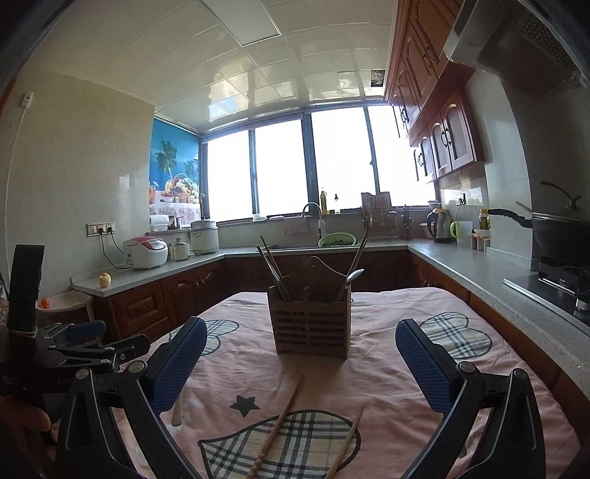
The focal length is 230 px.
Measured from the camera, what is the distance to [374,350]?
374 mm

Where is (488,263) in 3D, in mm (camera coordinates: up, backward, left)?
(-43, -654, -733)

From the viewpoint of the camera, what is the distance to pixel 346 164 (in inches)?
86.66

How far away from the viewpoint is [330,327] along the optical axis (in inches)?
14.42

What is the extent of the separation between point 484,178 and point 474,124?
1.544 ft

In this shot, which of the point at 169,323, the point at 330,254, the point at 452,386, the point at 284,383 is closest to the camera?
the point at 452,386

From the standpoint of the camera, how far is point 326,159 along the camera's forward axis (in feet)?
7.338

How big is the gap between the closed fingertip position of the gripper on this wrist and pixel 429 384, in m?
0.081

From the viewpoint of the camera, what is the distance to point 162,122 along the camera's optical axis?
5.654ft

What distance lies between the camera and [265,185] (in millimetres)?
2455

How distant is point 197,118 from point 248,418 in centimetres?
268.3

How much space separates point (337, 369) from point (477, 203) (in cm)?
149.2

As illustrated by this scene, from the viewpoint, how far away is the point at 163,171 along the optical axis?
1861mm

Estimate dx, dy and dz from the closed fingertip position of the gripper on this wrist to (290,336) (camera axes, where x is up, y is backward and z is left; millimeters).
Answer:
(-116, -263, 17)

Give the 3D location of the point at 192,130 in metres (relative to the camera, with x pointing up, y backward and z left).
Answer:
(1.481, -2.237, 1.302)

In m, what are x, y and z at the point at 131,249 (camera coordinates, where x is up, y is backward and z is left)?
(0.021, -1.241, 1.147)

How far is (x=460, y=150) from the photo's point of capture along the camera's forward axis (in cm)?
87.2

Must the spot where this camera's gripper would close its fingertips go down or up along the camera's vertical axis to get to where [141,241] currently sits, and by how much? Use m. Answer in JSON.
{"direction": "up", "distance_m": 0.111}

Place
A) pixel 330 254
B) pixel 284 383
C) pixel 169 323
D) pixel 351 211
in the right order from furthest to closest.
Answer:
pixel 351 211 → pixel 330 254 → pixel 169 323 → pixel 284 383

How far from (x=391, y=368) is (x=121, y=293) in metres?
1.216

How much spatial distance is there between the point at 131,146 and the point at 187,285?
50.93 inches

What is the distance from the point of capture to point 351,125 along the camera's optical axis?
2.096 metres

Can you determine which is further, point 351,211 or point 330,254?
point 351,211

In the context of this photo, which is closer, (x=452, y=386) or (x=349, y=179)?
(x=452, y=386)

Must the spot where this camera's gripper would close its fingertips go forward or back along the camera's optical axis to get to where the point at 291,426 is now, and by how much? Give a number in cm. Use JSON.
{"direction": "forward", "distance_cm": 9.1}

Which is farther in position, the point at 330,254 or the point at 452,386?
the point at 330,254

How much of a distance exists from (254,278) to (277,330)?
160.6cm
